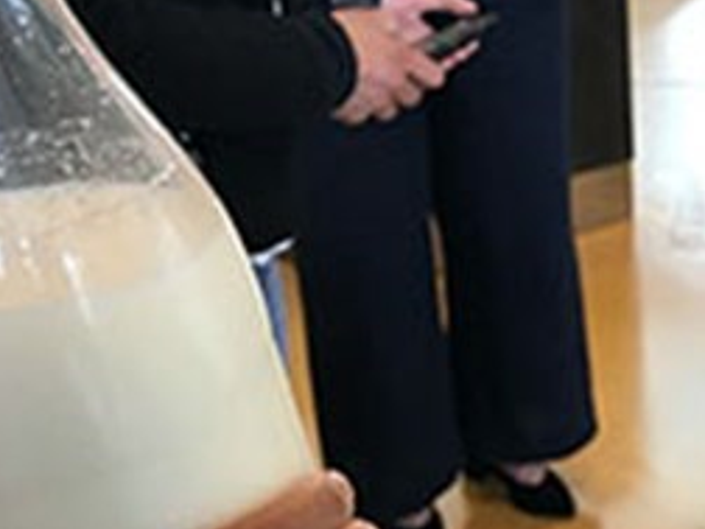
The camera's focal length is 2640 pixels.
Operator: Need depth of the black trousers at (488, 236) from the camera. (Unit: centimeters)
Robot: 383 cm
Operator: How far is the mobile phone in hand from where the picture was taken? (Unit: centimeters)
Robot: 343 cm
Operator: I'm trying to tell which is farther from the camera, the black flat shoe at (530, 494) or the spot at (250, 356).
Robot: the black flat shoe at (530, 494)
Operator: At what distance from the camera does the spot at (71, 155) appear? (Unit: centimeters)
Robot: 200 cm
Operator: How far from the camera would you say the spot at (384, 186) is? (Unit: centimeters)
Robot: 369 cm
Operator: How far back from the lens is the spot at (616, 373)? (Unit: centimeters)
Robot: 447 cm
